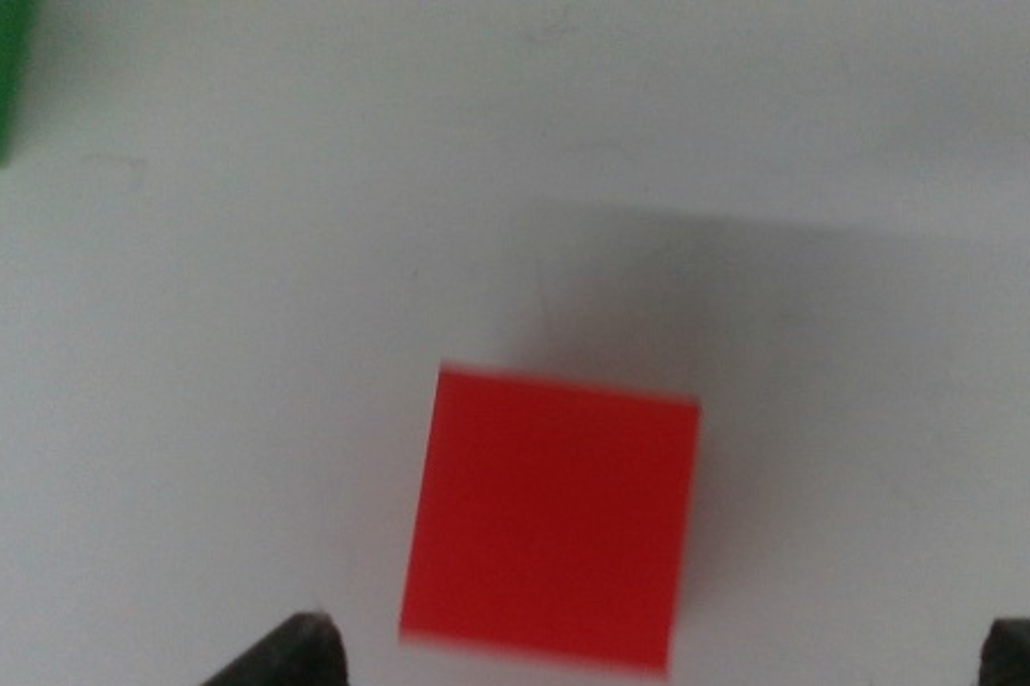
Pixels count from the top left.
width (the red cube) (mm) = 49
